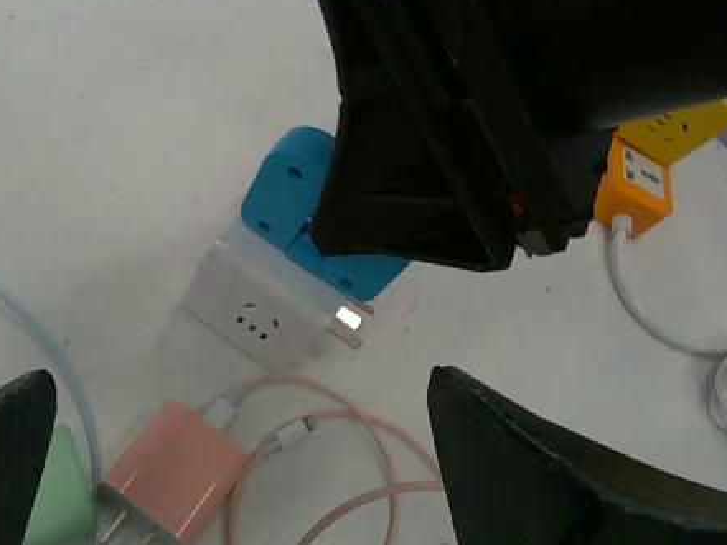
With columns numbered from the left edge, is the column shift that would bring the white plastic cube socket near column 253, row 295 to the centre positive or negative?
1) positive
2) negative
Answer:
1) positive
Suppose the image is rotated 180 degrees. Which of the white plastic cube socket or the blue charger would end up nearer the bottom edge?
1) the white plastic cube socket
2) the blue charger
Answer:
2) the blue charger
After flipping this image so left swaps with right, is the white plastic cube socket on the left or right?
1) left
2) right
Answer:
2) right
